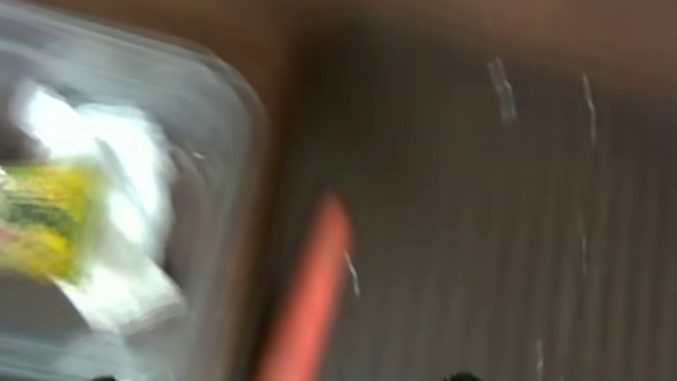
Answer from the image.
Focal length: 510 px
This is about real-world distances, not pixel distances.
- What is the distance between pixel (553, 32) and pixel (244, 208), measured point to point? Round it. Answer in a sentence.
- The distance is about 24 centimetres.
- For pixel (553, 32) and pixel (202, 107), whose distance to the camera is larger? Answer in a sentence.
- Pixel (553, 32) is farther.
- Pixel (49, 66) vs pixel (391, 63), which is nearer the lens? Answer in a sentence.
- Pixel (49, 66) is nearer.
- Depth of pixel (594, 306) from the viewer? Round it. Tell me briefly.
- 33 centimetres or so.
- i need the depth for pixel (244, 208)
Round it. Tell me briefly.
- Depth: 29 centimetres.
- I need the actual distance from pixel (369, 331) to pixel (202, 107), not the on-screen one. Round it. Tell me briefly.
- About 16 centimetres apart.
- In the actual world, pixel (391, 63) is how far from pixel (49, 66)? Round it. Answer in a sentence.
- The distance is about 19 centimetres.
- i need the depth for pixel (369, 331)
Round it. Answer in a sentence.
- The depth is 29 centimetres.
